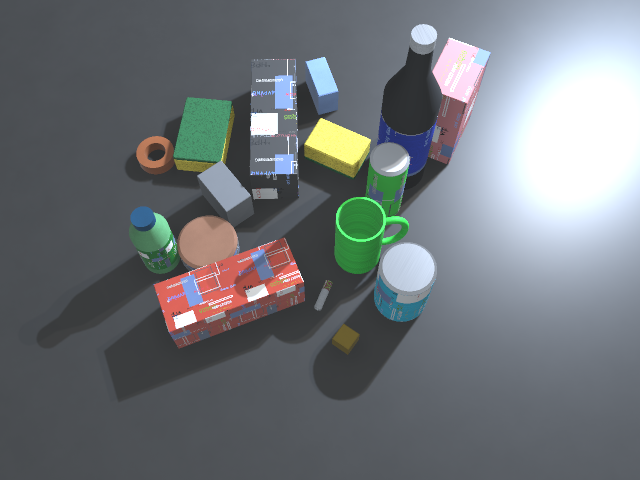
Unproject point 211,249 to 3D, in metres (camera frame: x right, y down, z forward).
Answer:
(-0.152, 0.013, 1.009)

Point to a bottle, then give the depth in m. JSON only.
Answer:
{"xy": [413, 103], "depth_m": 0.905}

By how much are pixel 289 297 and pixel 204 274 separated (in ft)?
0.387

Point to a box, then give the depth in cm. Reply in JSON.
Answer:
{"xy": [226, 194], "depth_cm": 102.1}

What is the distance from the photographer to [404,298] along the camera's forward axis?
0.914m

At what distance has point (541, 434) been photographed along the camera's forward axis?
36.81 inches

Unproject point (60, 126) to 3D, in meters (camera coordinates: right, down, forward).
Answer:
(-0.409, -0.179, 1.139)

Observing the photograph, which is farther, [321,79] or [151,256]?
[321,79]

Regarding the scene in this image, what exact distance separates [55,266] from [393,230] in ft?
1.610

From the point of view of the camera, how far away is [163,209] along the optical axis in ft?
3.529

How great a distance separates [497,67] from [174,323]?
66.9cm

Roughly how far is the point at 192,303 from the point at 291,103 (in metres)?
0.337

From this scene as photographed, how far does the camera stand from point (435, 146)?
1080 mm

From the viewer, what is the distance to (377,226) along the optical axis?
3.279 ft

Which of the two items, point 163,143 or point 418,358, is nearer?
point 418,358

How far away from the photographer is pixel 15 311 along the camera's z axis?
1008mm

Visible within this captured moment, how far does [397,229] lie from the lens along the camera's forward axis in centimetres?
106.1

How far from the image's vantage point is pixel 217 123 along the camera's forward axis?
3.597 feet
